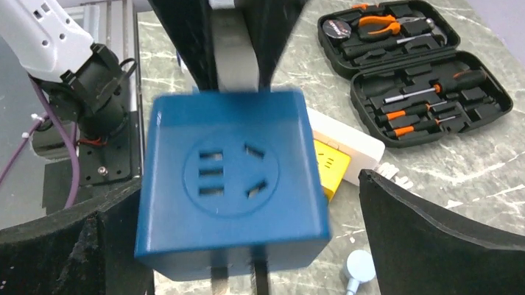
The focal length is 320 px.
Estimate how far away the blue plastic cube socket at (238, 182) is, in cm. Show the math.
Real span ≈ 5.6 cm
Edge pixels: (142, 191), (318, 176)
Span in pixels = √((318 - 142)² + (191 - 176)²) = 177 px
Distance from the camera = focal length × real span / span in pixels = 320 × 5.6 / 177 = 10.1 cm
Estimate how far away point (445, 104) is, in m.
0.523
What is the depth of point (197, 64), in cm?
12.9
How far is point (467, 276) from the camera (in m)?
0.064
